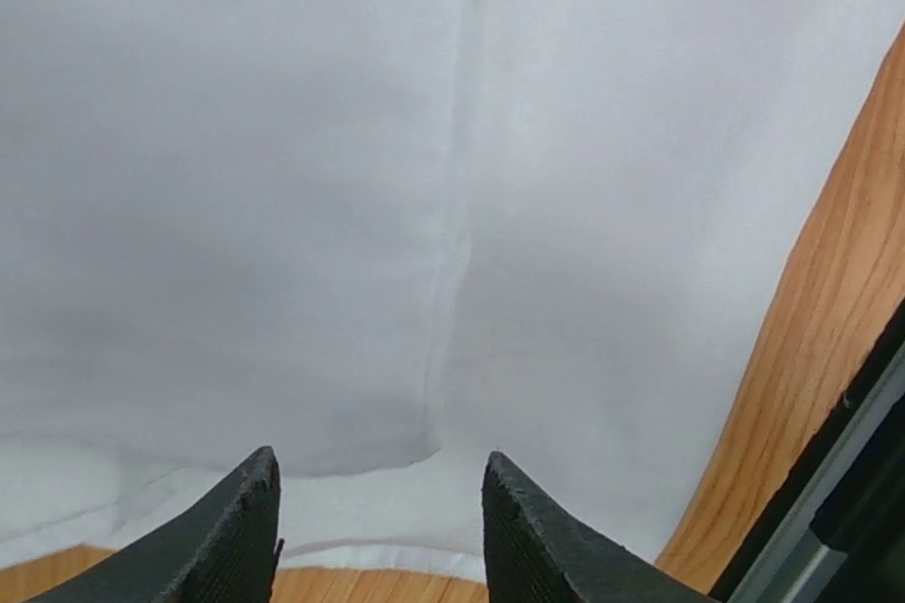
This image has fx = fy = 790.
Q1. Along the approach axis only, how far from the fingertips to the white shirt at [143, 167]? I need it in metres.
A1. About 0.067 metres, forward only.

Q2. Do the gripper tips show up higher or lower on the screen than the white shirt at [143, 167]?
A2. In the picture, the gripper tips appear lower than the white shirt at [143, 167].

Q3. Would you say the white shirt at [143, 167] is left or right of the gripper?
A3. Left, as far as I can tell.

